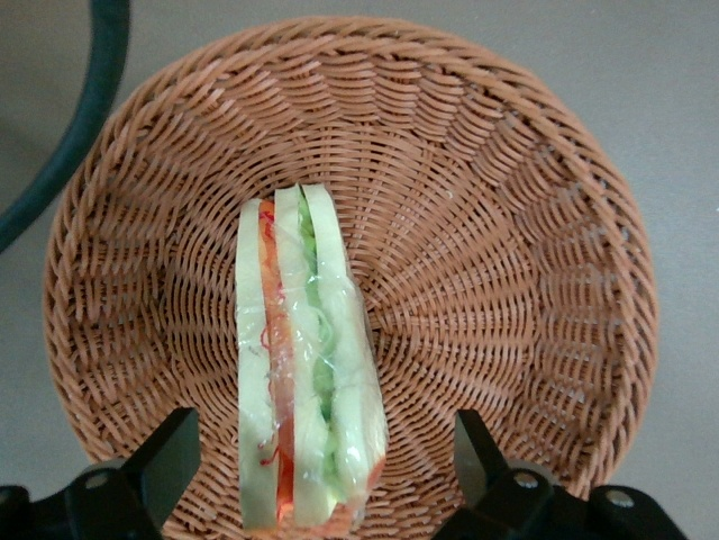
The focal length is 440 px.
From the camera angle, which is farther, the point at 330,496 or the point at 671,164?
the point at 671,164

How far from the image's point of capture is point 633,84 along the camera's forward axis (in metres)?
0.228

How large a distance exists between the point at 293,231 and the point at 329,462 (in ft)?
0.316

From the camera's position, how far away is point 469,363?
240mm

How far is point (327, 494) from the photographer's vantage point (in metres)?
0.145

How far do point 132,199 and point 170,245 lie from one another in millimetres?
36

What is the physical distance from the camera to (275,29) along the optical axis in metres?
0.181

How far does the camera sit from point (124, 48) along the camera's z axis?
0.240 metres

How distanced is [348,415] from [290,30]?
0.513ft

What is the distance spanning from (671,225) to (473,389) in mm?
143

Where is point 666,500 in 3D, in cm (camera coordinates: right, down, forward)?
(19.1, 14.1, 27.3)

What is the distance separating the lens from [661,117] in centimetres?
23.0

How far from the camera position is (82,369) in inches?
8.88

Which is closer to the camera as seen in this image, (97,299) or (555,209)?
(555,209)

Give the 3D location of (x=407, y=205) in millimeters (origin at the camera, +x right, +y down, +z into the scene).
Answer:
(23, -37, 229)

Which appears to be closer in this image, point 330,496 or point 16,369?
point 330,496

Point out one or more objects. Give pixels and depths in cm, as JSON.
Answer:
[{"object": "basket", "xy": [506, 225], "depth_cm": 23.0}, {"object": "sandwich", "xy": [305, 371], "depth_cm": 16.2}]

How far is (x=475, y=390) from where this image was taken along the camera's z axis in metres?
0.246
